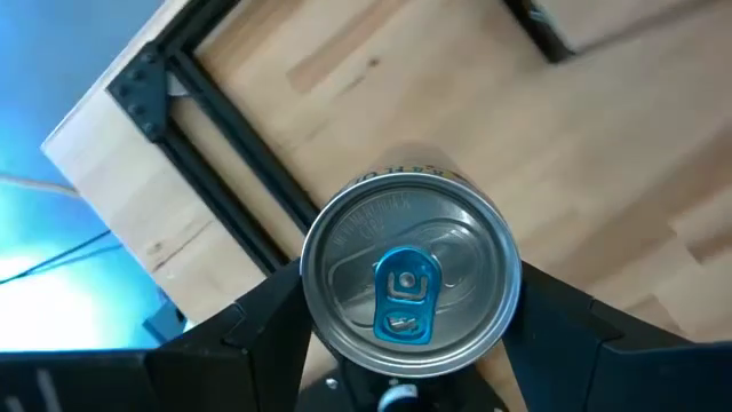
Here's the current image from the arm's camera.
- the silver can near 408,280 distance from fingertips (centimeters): 2.8
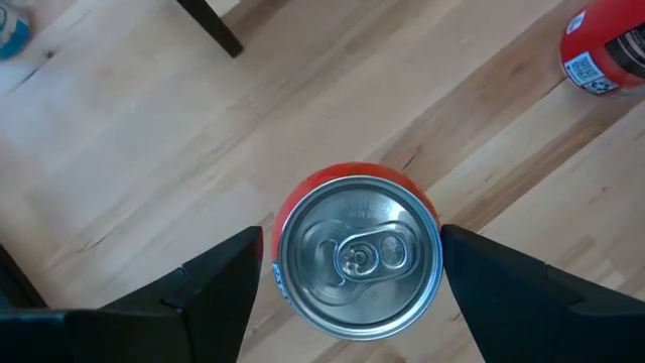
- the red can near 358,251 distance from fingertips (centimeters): 0.6
